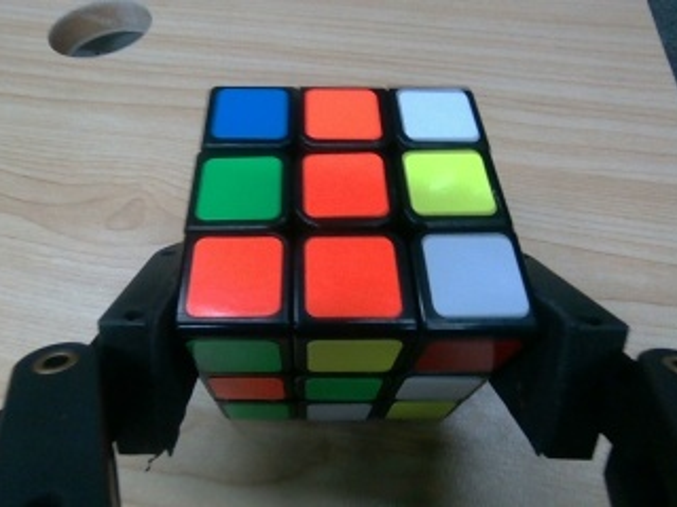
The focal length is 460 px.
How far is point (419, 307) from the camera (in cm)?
6.5
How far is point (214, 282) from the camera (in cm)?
6.7
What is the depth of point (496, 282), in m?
0.067
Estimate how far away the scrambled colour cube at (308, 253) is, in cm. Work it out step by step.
Physical span ≈ 5.1 cm
Edges: (185, 253), (521, 253)
Apparent span = 521 - 185 = 336 px
Distance = focal length · physical span / apparent span = 460 · 5.1 / 336 = 7.0 cm
